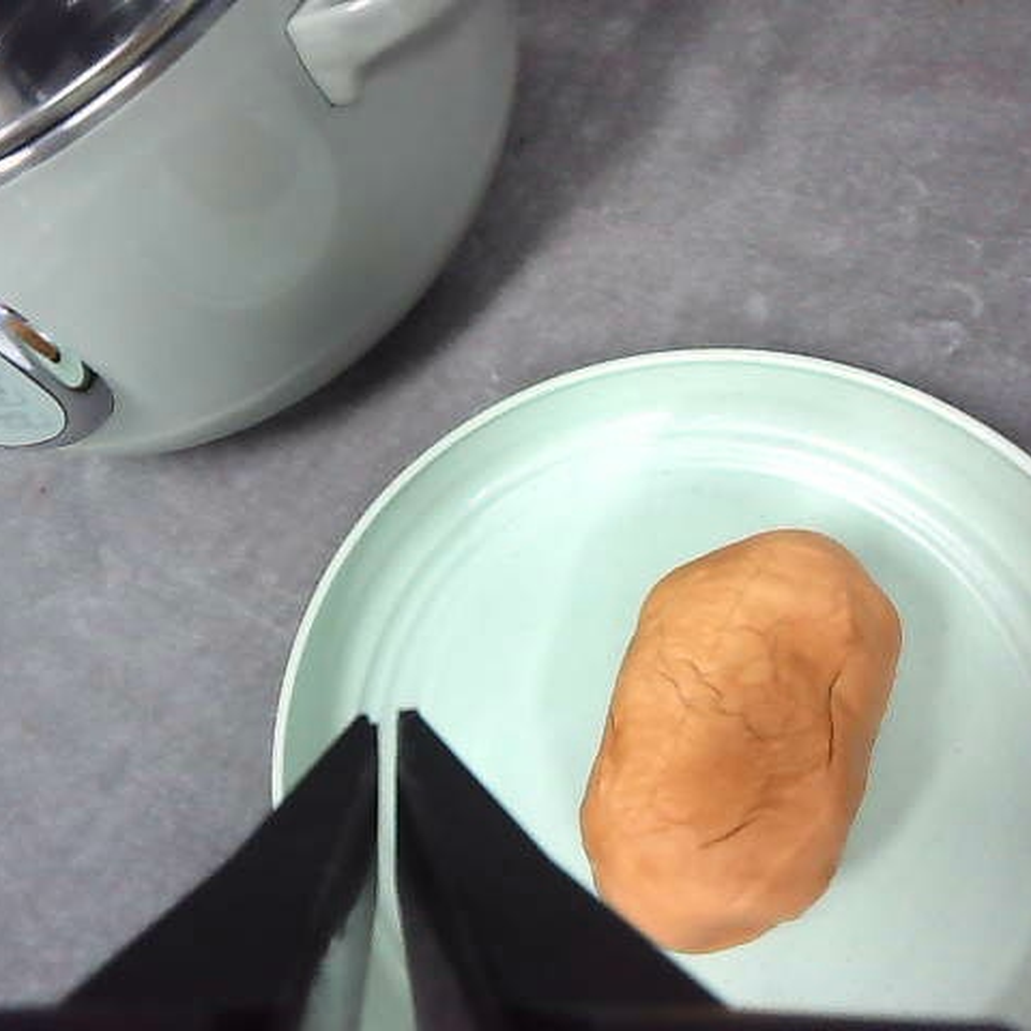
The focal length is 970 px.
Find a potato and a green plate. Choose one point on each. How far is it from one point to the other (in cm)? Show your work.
Potato: pixel (724, 789), depth ≈ 18.1 cm
Green plate: pixel (477, 602), depth ≈ 27.0 cm
Gap across the image ≈ 4.5 cm
Depth gap = 27.0 − 18.1 = 8.9 cm
Distance = √(gap across the image² + depth gap²) = √(4.5² + 8.9²) = 10.0 cm
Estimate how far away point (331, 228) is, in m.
0.25
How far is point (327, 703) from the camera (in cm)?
26.3
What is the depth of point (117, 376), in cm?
26.4
